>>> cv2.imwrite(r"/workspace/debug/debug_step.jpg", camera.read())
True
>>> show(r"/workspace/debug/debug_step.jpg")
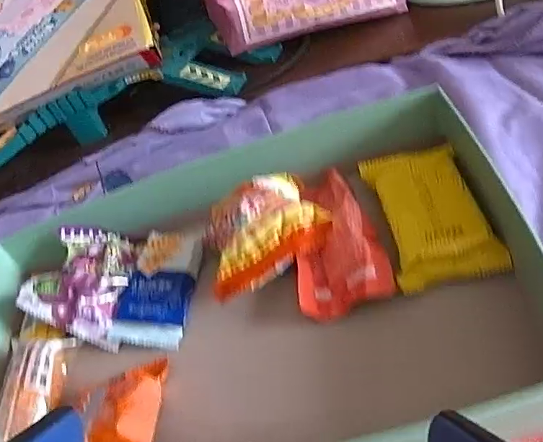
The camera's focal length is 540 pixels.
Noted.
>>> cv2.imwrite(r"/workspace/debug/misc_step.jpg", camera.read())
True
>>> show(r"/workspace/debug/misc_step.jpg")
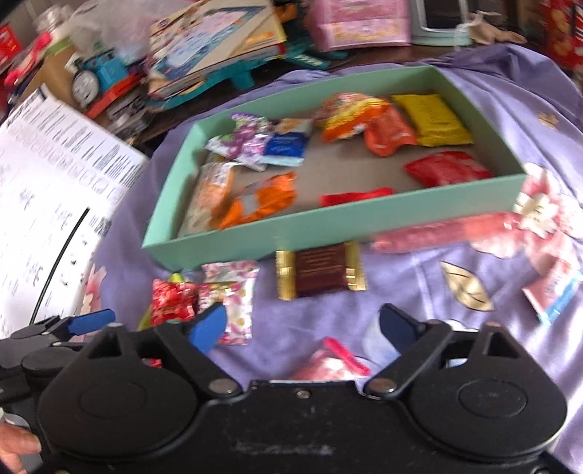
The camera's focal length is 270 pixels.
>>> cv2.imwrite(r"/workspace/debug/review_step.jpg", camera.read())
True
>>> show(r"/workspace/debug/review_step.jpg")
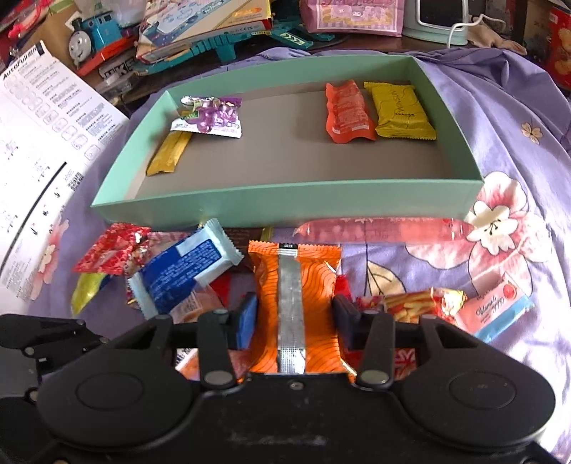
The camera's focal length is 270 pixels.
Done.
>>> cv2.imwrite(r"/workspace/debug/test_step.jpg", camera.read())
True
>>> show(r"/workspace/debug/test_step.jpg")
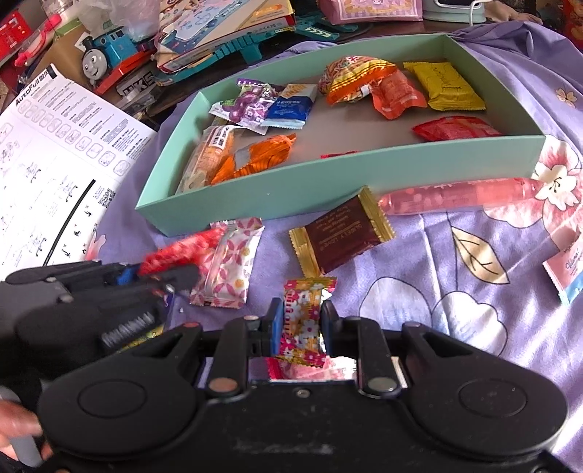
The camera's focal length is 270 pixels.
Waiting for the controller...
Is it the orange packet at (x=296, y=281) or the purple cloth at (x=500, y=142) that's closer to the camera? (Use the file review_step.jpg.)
The orange packet.
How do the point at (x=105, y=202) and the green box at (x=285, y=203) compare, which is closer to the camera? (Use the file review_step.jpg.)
The green box at (x=285, y=203).
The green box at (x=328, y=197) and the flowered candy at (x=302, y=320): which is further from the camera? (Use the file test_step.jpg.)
The green box.
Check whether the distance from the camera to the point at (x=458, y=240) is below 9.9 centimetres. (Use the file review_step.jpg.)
No.
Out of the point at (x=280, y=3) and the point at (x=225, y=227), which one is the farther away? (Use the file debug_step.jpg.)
The point at (x=280, y=3).
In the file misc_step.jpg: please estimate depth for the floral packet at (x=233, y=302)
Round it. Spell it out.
Twenty-four centimetres.
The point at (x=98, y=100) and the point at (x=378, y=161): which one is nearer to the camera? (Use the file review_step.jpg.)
The point at (x=378, y=161).
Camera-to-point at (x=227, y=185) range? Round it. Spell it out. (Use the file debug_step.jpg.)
Forty-one centimetres.
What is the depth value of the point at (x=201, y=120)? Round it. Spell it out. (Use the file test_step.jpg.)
Thirty-seven centimetres.
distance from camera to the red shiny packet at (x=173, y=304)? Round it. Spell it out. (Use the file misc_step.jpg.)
Twenty-four centimetres.
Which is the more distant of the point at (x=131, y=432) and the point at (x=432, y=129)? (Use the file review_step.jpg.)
The point at (x=432, y=129).
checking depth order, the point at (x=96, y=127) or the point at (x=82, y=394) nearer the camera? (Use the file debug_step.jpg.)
The point at (x=82, y=394).
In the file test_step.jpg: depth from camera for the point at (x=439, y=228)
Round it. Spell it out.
Nineteen centimetres.
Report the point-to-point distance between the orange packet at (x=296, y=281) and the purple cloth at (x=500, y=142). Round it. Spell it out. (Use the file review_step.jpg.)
Thirty-two centimetres.
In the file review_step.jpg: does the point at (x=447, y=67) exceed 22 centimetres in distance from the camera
Yes.
